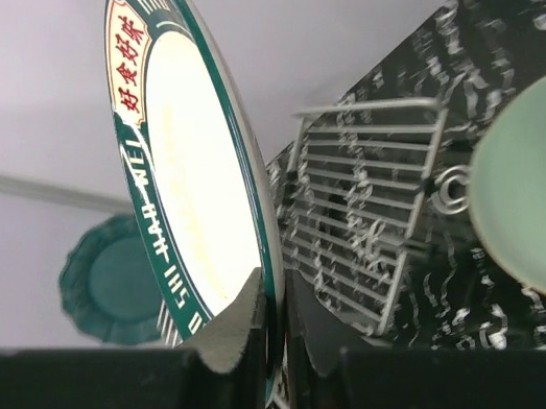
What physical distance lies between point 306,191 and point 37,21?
48.7 centimetres

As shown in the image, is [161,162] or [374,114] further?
[374,114]

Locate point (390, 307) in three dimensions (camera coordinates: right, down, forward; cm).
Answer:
(13.2, 11.5, 45.1)

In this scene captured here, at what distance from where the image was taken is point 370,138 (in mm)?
644

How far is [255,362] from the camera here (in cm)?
8.7

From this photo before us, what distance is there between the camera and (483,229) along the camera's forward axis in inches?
14.15

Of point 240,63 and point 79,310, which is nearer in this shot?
point 79,310

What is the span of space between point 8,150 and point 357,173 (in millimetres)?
691

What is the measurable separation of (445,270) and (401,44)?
14.08 inches

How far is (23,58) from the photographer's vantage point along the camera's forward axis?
62.4 cm

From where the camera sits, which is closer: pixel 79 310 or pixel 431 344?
pixel 431 344

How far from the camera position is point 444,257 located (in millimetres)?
482

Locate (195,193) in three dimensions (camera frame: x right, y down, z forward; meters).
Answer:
(-0.041, -0.006, 0.217)

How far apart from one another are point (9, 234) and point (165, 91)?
874mm

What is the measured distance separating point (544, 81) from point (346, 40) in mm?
334

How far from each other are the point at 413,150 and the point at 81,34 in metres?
0.494

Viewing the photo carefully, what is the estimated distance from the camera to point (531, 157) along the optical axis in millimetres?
352

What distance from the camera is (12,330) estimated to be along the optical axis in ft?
2.713

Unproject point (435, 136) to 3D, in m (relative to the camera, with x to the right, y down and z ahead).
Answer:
(0.178, -0.075, 0.445)

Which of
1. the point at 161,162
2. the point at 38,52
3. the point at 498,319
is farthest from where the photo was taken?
the point at 38,52

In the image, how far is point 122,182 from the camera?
0.959 meters

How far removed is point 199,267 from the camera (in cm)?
23.3

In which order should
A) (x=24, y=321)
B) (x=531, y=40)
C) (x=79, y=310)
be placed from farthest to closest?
1. (x=24, y=321)
2. (x=79, y=310)
3. (x=531, y=40)
